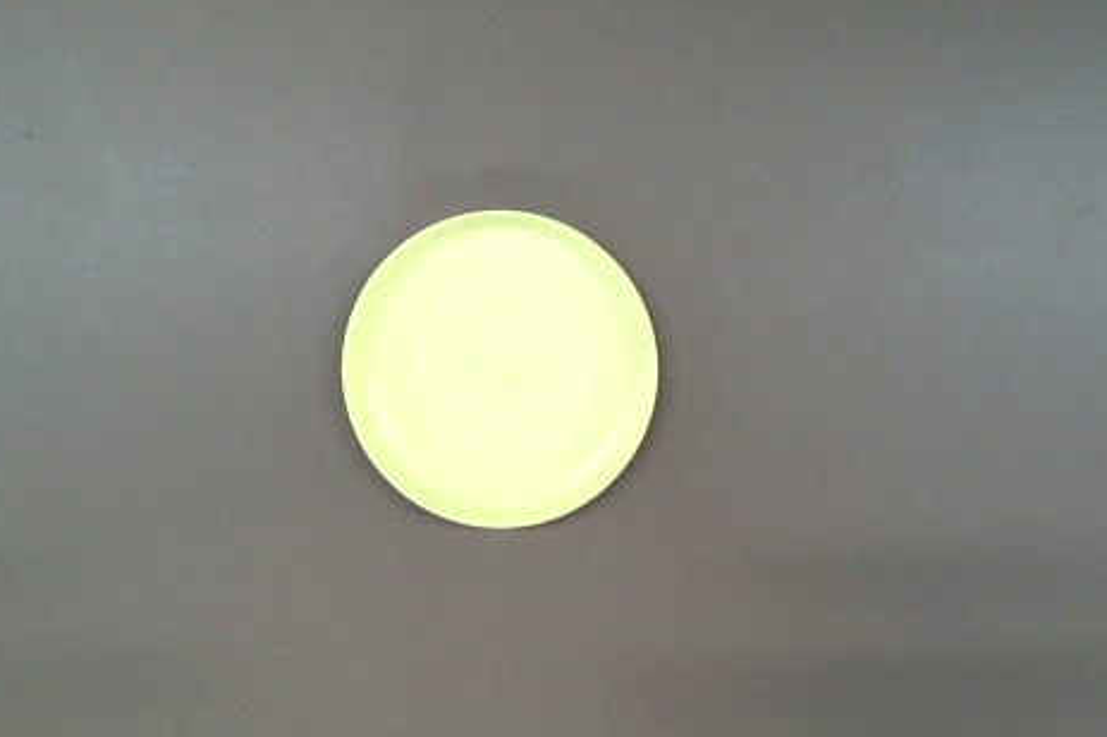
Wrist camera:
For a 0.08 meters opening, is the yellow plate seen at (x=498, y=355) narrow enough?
no
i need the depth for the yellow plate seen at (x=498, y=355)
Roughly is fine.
55 centimeters
